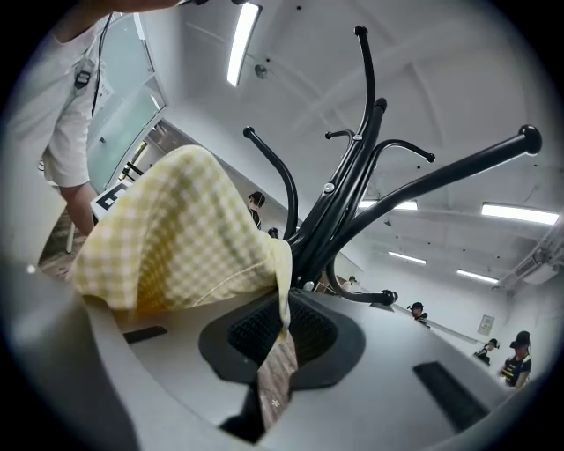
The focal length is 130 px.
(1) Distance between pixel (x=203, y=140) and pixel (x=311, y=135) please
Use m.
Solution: 2.258 m.
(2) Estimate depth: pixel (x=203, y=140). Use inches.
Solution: 87.2 in.
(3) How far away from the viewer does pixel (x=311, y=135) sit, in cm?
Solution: 246.9 cm.
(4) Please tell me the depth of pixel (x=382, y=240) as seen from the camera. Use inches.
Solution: 168.1 in.
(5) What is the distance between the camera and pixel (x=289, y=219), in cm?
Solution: 15.7 cm.
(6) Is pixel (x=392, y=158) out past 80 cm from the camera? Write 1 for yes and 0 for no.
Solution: 1
